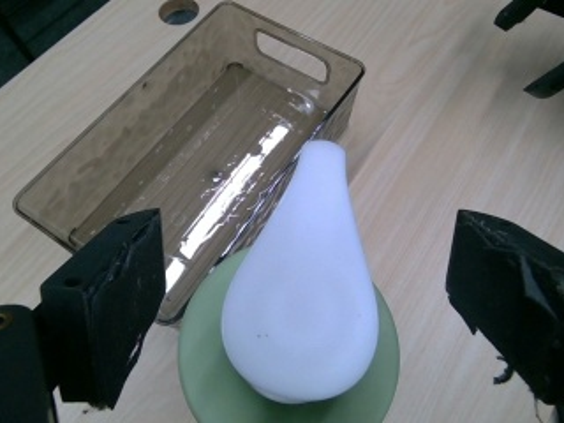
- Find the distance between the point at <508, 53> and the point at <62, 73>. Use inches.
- 19.8 in
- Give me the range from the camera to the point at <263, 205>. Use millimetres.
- 276 mm
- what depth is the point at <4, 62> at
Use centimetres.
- 118.1 cm
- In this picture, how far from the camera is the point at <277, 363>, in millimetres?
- 93 mm
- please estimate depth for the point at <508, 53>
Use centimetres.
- 44.0 cm
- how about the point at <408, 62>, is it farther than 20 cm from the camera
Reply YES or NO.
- YES
